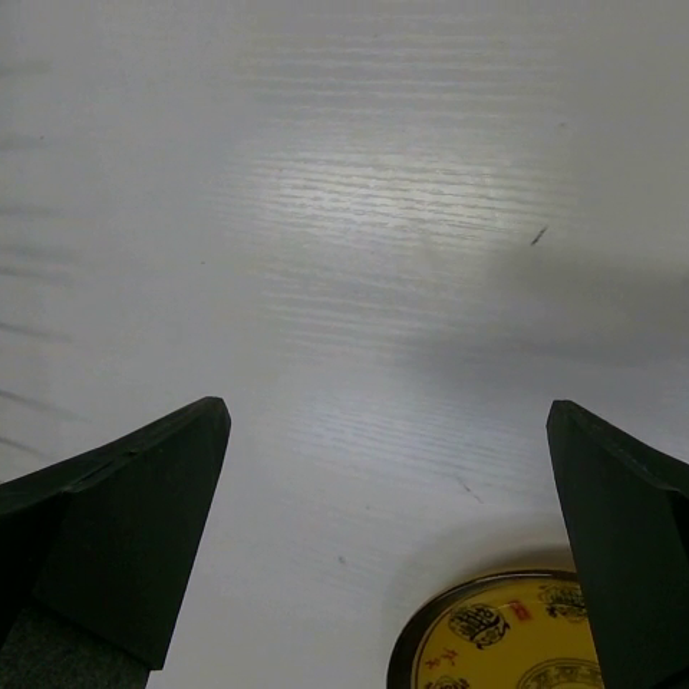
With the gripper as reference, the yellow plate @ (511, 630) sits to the right.
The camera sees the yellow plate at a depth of 21.8cm.
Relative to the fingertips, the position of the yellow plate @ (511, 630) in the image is lower.
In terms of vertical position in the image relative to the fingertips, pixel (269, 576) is further down.
